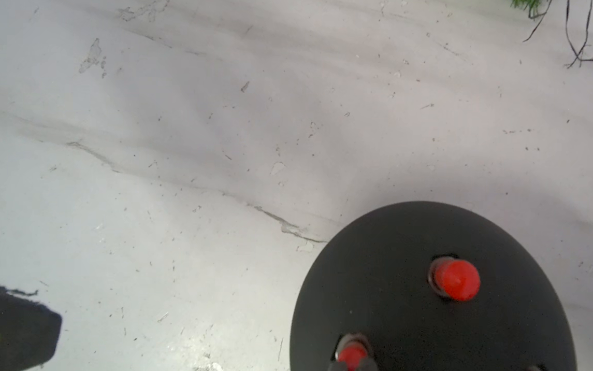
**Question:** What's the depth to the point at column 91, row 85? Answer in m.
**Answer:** 0.299

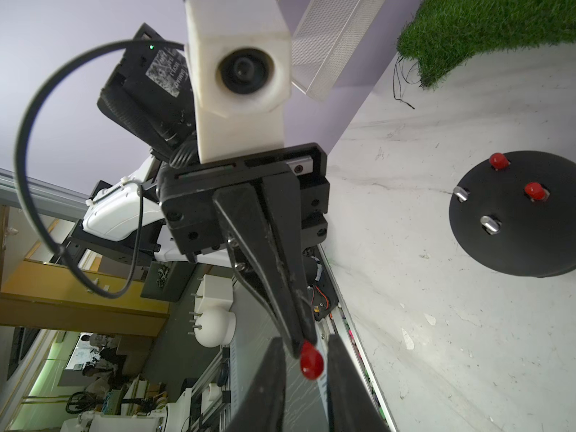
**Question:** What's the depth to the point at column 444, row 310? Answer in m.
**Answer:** 0.325

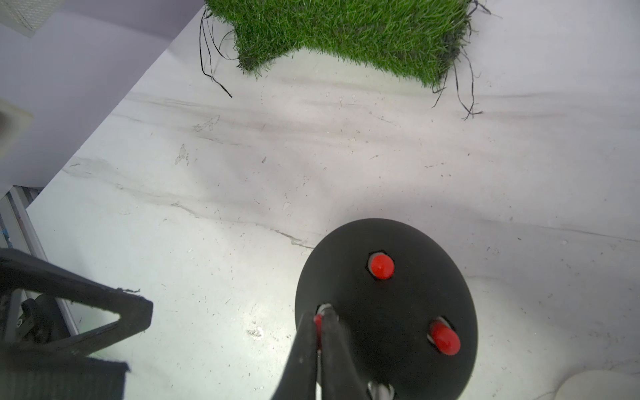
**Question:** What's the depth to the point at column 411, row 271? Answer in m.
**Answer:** 0.121

